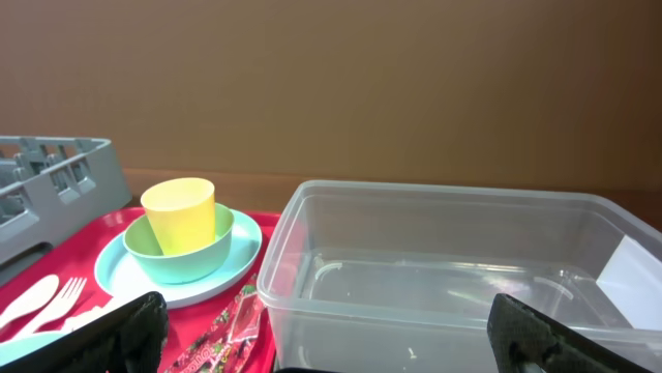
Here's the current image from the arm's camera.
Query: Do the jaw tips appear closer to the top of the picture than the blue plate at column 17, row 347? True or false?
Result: true
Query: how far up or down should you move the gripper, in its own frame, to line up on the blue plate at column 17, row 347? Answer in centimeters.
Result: down: 17 cm
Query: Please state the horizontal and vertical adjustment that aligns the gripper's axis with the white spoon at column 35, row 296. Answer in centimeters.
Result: left: 30 cm; down: 17 cm
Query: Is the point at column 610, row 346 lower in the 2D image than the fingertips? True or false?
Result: true
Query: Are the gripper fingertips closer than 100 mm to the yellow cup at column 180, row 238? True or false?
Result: false
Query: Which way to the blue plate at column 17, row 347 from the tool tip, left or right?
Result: left
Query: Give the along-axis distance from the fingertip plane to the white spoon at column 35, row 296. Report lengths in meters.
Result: 0.18 m
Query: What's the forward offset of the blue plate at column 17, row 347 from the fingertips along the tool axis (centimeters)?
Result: 13 cm
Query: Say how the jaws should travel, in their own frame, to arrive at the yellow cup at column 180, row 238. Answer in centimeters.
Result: left: 16 cm; down: 12 cm; forward: 22 cm
